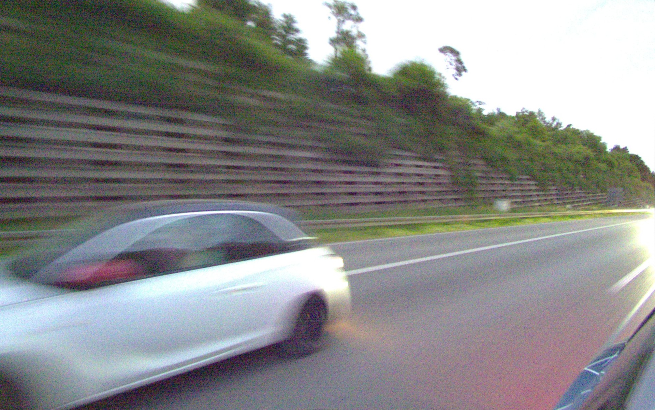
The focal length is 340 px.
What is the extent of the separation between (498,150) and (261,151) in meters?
26.2

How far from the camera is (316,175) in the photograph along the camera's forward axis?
17.7 meters

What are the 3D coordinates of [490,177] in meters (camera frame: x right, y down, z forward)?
(15.29, -2.06, 31.01)

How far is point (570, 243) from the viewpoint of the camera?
12085 millimetres

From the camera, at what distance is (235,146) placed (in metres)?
15.0

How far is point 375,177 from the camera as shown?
20825 mm

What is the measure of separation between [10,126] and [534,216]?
3164 cm

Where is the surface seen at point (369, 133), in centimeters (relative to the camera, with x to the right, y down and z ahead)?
(294, -410, 2129)

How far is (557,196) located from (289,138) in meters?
41.4

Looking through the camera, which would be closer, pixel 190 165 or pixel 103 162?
pixel 103 162

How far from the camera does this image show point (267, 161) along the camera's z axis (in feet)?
52.3

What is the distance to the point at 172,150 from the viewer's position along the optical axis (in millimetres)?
13605

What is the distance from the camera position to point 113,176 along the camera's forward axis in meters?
11.9

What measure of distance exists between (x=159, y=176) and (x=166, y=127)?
6.25 feet

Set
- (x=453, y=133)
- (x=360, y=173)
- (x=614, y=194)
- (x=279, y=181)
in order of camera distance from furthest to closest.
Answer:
(x=614, y=194) → (x=453, y=133) → (x=360, y=173) → (x=279, y=181)

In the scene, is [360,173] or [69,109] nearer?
[69,109]

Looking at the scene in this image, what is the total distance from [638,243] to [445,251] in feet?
27.4

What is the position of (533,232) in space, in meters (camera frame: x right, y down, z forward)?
(10.11, 1.46, 16.31)

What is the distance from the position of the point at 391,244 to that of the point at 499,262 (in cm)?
381

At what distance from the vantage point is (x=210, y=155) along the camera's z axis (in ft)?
46.9

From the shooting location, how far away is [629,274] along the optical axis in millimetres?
7021

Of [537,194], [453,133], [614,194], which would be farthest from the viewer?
[614,194]

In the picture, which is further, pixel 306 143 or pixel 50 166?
pixel 306 143
